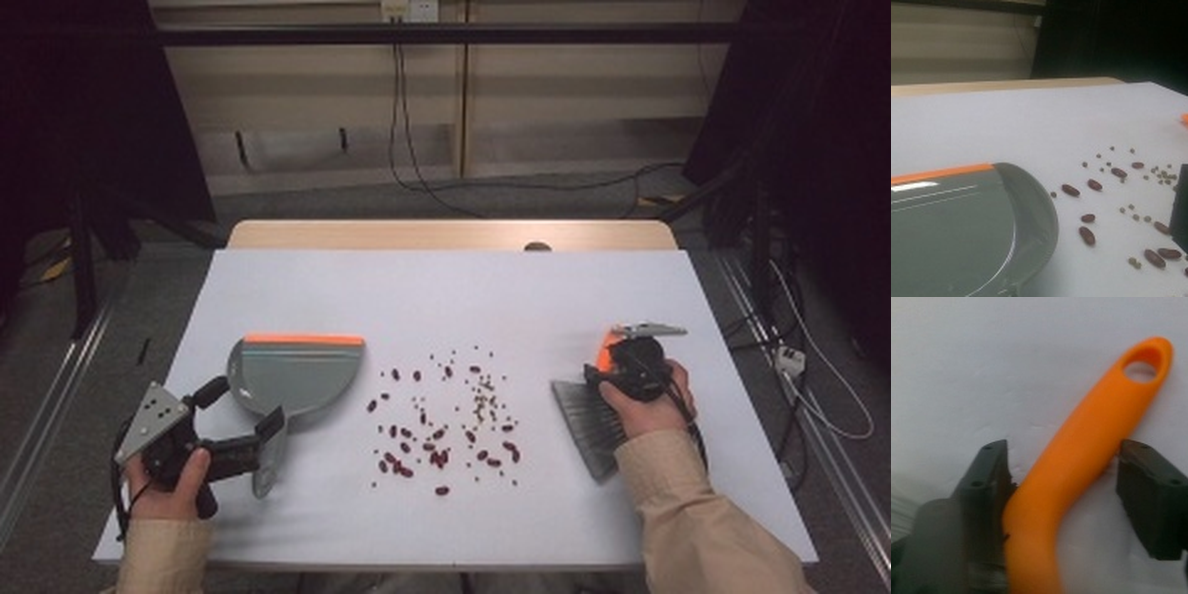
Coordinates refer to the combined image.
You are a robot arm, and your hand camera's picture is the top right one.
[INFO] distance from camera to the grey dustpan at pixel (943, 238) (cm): 21
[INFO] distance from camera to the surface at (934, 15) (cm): 141
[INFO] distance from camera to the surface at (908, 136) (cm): 32
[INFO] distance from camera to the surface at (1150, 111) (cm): 56
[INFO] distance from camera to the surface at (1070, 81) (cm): 70
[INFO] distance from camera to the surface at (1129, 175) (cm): 35
